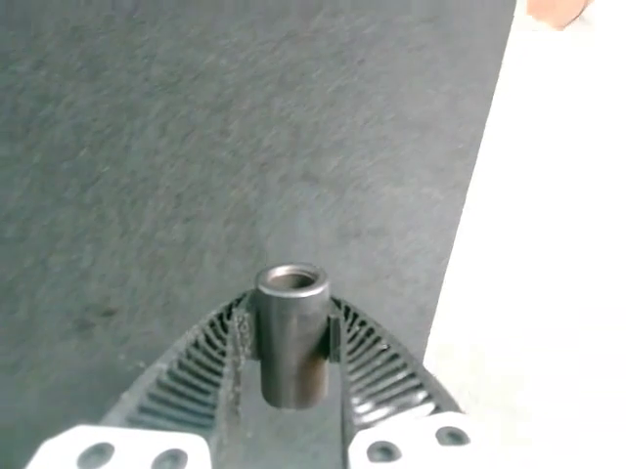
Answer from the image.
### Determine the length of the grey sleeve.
1.7 in

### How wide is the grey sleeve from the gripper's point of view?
0.8 in

